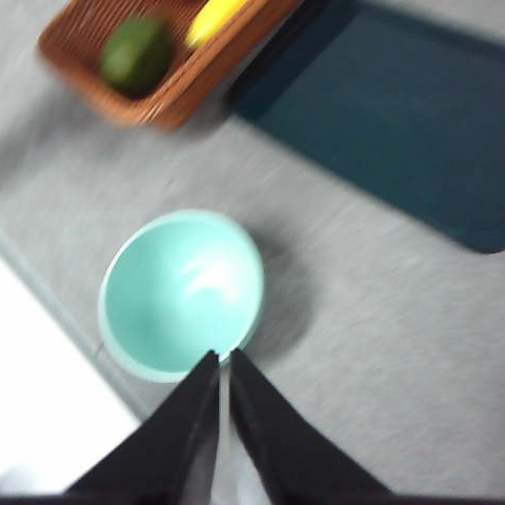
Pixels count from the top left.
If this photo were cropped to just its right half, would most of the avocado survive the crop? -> No.
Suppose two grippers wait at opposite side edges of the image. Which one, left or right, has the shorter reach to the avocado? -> Left.
